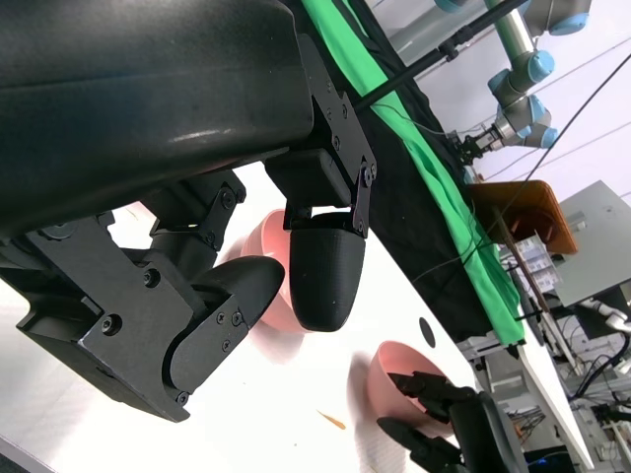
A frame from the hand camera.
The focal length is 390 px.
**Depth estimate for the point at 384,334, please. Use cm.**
Its depth is about 53.9 cm.

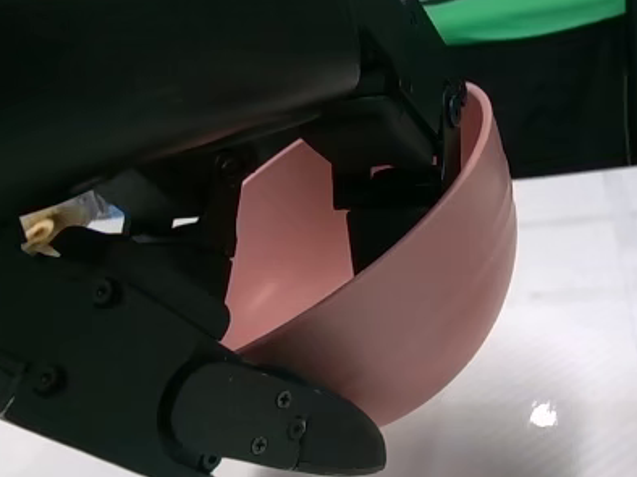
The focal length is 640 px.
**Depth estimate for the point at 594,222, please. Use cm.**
Its depth is about 36.3 cm.

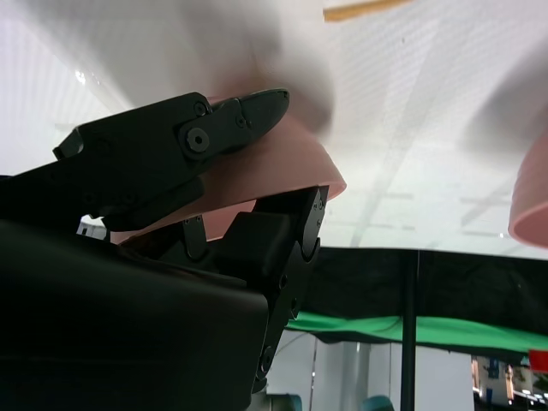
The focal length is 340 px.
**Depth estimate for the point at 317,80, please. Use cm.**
Its depth is about 16.6 cm.

